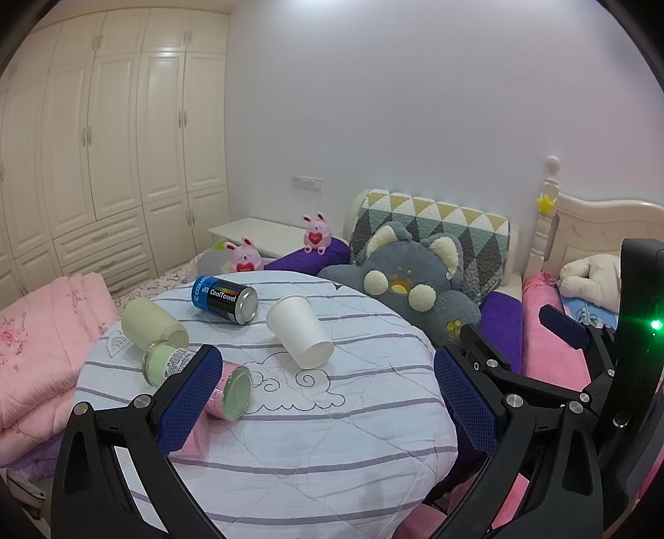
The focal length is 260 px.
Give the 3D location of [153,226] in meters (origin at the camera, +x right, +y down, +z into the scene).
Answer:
(-1.340, -0.358, 1.633)

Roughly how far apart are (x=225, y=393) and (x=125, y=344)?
0.26 m

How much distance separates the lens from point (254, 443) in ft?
0.72

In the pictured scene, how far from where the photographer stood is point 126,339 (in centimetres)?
33.6

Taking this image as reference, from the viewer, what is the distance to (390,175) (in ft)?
3.79

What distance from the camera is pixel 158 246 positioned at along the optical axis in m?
1.71

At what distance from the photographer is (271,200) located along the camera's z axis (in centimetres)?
176.6

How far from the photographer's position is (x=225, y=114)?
5.809ft

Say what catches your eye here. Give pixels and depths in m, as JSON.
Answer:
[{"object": "green-lidded jar", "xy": [166, 365], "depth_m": 0.239}, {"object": "pink canister", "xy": [230, 396], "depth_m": 0.231}, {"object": "grey plush", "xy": [406, 286], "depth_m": 0.854}, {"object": "white paper cup", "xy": [301, 332], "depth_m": 0.317}, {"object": "pale green cup", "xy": [154, 328], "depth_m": 0.295}, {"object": "round table", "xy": [332, 435], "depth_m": 0.232}]

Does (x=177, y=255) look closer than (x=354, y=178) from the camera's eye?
No

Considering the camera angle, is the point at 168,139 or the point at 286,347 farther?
the point at 168,139

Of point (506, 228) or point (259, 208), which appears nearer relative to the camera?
point (506, 228)

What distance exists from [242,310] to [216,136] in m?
2.05

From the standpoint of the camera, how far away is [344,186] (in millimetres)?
1344

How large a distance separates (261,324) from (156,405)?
0.34 metres

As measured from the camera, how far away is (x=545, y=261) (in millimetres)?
764

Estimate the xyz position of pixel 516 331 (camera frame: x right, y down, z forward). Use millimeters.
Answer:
(536, 167, 561)

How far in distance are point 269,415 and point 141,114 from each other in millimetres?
2086
